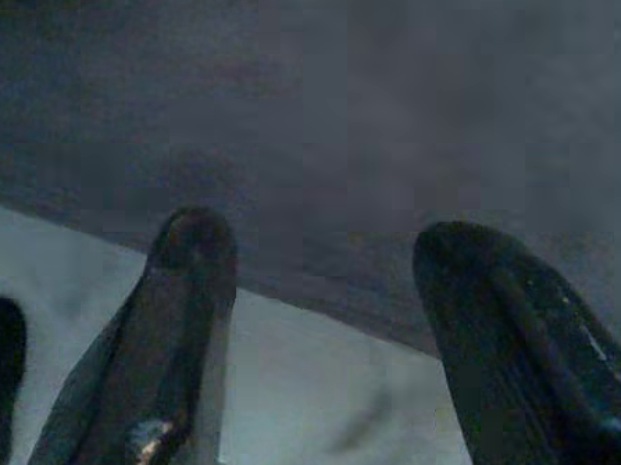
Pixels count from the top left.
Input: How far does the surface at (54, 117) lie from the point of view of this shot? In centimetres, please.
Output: 25.6
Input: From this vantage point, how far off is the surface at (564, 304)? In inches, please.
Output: 2.8
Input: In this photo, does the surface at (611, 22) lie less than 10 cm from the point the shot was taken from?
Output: no
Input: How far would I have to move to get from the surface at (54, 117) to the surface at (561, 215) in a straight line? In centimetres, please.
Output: 24.4
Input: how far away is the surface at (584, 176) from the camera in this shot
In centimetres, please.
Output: 26.2
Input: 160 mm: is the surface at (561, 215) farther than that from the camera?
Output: yes
